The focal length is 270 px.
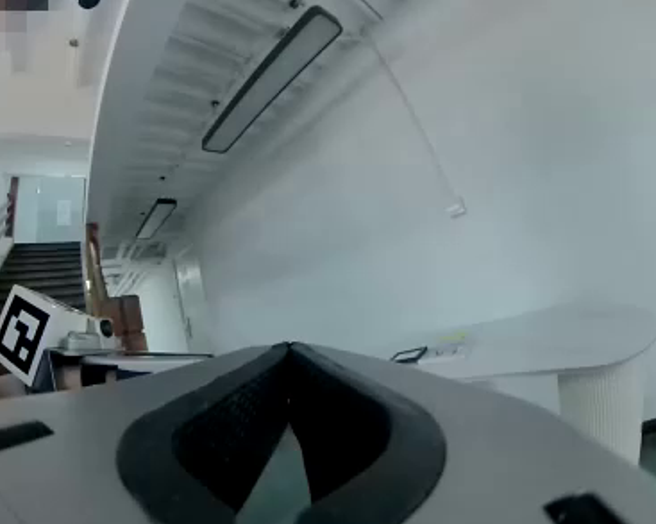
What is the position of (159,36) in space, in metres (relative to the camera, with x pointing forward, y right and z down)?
(0.849, -0.787, -1.056)

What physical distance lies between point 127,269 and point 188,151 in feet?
12.212

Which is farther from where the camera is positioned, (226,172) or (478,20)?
(226,172)

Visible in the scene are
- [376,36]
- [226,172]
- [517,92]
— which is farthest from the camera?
[226,172]

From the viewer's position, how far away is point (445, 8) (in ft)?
3.493

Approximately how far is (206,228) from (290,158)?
1.689 m

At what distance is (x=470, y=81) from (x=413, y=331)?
1377mm

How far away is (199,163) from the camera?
7.874 feet

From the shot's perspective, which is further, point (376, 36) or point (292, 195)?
point (292, 195)

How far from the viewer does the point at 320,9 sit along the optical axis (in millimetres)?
872

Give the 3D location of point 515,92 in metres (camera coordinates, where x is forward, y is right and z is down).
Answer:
(0.991, 0.912, -0.750)

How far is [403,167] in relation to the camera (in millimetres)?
1443

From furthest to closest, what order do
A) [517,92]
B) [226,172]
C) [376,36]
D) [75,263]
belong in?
[75,263] → [226,172] → [376,36] → [517,92]

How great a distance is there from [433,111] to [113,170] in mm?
2367

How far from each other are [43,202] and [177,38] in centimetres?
430.0

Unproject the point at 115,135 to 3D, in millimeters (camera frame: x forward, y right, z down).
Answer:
(1346, -1434, -820)

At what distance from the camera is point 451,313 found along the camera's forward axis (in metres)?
1.390

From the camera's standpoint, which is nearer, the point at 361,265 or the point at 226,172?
the point at 361,265

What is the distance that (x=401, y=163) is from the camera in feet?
4.749

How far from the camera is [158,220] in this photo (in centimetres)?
266.1

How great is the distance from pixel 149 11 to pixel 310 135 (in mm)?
1336

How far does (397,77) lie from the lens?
1.353 m

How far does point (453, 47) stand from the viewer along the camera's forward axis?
3.653 ft
